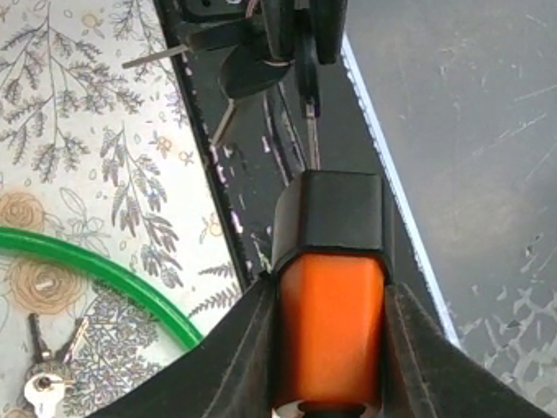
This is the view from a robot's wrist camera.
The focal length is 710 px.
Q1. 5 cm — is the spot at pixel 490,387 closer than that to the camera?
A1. No.

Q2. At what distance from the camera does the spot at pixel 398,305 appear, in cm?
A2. The camera is 12.4 cm from the spot at pixel 398,305.

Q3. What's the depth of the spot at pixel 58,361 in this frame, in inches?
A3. The spot at pixel 58,361 sits about 15.7 in away.

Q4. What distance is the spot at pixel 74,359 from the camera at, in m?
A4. The camera is 0.402 m from the spot at pixel 74,359.

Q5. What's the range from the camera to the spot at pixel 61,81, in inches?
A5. Its depth is about 17.7 in.

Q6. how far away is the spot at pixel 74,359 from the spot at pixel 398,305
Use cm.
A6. Somewhere around 31.6 cm.

